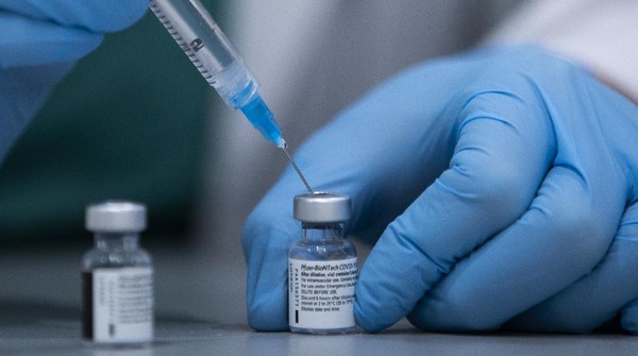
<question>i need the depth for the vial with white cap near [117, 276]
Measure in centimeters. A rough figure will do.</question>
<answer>The vial with white cap near [117, 276] sits about 33 cm away.</answer>
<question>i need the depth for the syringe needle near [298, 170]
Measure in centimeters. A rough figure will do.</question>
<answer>The syringe needle near [298, 170] sits about 38 cm away.</answer>
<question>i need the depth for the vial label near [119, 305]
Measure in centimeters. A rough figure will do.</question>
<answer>The vial label near [119, 305] sits about 33 cm away.</answer>
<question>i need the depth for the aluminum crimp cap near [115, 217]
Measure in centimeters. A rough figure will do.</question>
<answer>The aluminum crimp cap near [115, 217] sits about 33 cm away.</answer>
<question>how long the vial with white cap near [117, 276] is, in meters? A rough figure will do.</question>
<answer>Roughly 0.03 m.</answer>
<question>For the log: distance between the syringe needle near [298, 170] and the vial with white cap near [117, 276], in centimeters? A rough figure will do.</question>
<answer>~7 cm</answer>
